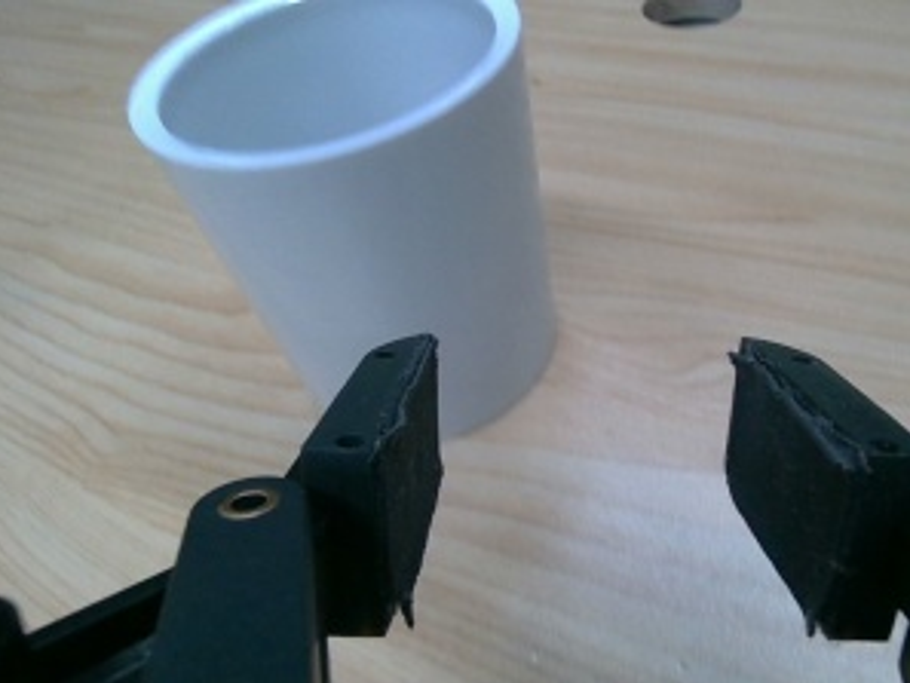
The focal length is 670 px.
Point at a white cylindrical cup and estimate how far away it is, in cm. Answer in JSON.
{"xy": [329, 114], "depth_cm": 18.3}
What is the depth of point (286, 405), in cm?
20.6
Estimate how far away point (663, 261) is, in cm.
22.4
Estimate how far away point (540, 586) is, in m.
0.16
